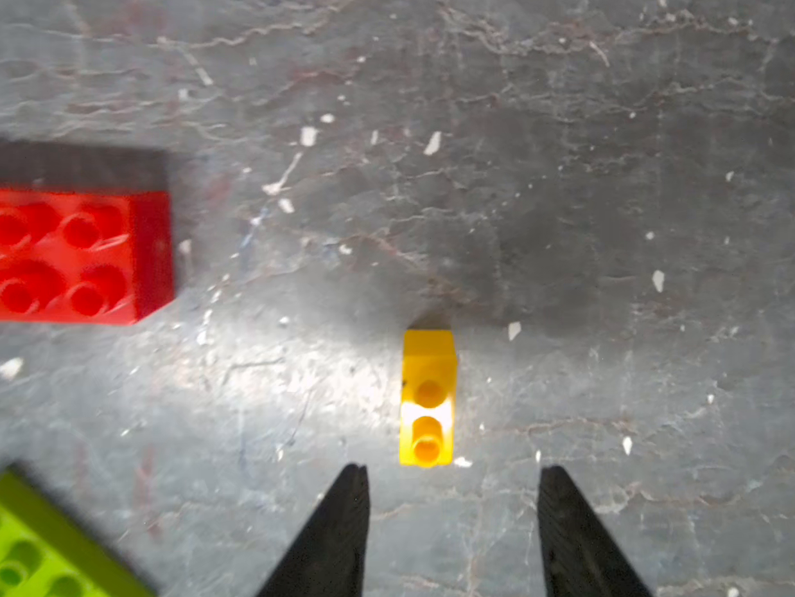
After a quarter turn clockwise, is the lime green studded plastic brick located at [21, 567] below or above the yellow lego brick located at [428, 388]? above
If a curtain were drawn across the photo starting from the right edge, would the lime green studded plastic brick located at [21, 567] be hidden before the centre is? no
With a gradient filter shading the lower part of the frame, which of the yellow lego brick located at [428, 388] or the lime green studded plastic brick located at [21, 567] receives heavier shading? the lime green studded plastic brick
